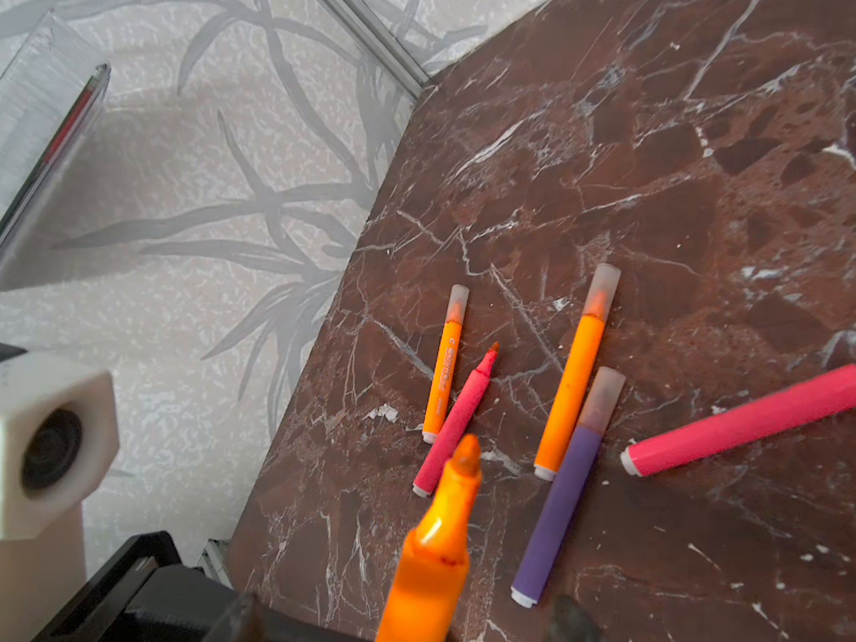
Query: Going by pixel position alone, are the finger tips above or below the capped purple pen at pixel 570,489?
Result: below
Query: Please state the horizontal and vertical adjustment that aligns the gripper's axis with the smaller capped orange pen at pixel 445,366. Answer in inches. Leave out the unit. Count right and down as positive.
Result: 1.7, 3.2
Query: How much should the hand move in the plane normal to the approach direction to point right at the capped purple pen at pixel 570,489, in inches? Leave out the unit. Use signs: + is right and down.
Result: 3.9, 3.3
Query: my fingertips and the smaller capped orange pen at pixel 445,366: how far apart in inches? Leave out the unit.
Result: 11.0
